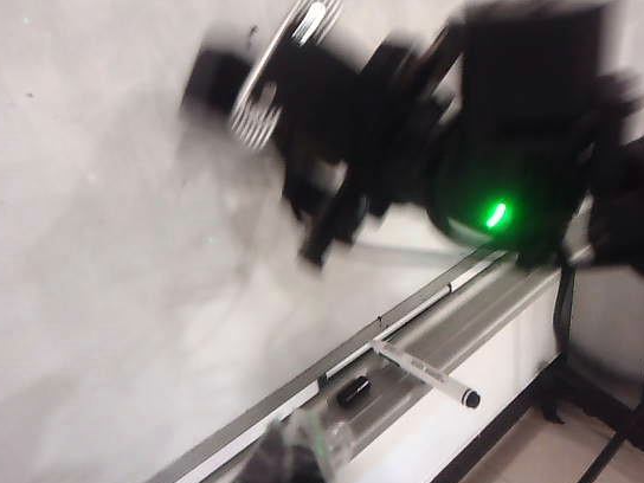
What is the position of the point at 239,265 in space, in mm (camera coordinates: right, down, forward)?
(-60, 18, 397)

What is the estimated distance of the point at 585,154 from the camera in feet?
0.69

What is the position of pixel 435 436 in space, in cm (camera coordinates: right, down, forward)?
(28.5, 49.0, 136.4)

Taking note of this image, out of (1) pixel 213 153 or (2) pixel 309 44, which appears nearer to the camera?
(2) pixel 309 44

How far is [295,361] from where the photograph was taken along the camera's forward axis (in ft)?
1.57

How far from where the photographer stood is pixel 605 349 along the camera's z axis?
153.5 cm

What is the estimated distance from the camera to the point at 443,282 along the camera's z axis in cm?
59.7

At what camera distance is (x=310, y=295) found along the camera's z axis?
1.515 feet

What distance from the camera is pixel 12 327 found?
0.31m

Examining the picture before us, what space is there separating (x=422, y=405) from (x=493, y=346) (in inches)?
11.21

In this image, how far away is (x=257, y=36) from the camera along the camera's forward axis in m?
0.34

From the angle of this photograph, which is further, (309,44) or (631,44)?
(631,44)

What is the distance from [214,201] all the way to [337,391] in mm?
238

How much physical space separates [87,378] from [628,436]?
4.893 feet

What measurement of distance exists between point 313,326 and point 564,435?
1.46 m

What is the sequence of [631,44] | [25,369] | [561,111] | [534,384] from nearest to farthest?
[561,111] → [25,369] → [631,44] → [534,384]

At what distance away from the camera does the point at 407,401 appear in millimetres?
489
